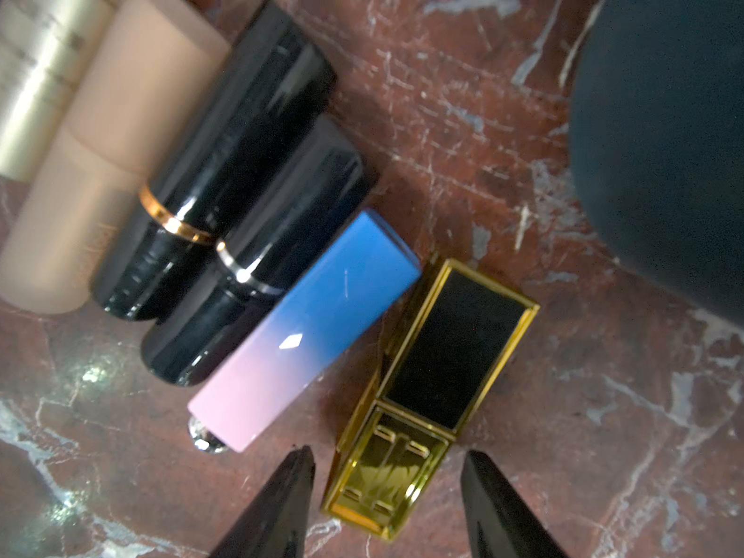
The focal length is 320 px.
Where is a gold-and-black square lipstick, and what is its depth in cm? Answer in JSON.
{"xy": [452, 341], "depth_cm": 7.3}
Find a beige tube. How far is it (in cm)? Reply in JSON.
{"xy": [106, 161], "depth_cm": 7.2}
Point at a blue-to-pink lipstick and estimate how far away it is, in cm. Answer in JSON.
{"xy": [305, 327], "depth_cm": 7.7}
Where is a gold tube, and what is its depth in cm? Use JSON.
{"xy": [23, 83], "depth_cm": 6.9}
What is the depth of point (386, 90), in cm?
8.0
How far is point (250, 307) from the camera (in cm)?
7.9
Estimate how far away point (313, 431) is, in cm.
10.7
